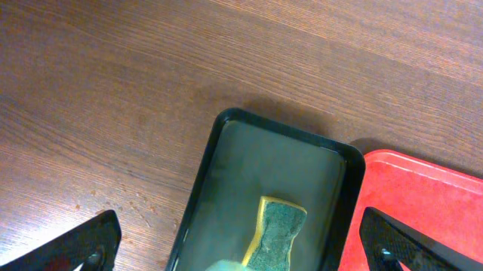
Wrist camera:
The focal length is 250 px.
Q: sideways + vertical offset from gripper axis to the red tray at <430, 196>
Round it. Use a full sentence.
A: To center the red tray at <430, 196> on the tool axis, the gripper moves 26 cm to the right and 15 cm down.
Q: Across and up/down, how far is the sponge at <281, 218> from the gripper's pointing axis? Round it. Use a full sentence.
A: The sideways and vertical offset from the gripper's axis to the sponge at <281, 218> is 5 cm to the right and 15 cm down.
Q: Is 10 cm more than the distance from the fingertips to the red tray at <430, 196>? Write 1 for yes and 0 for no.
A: 0
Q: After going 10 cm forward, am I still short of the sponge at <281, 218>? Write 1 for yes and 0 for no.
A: 1
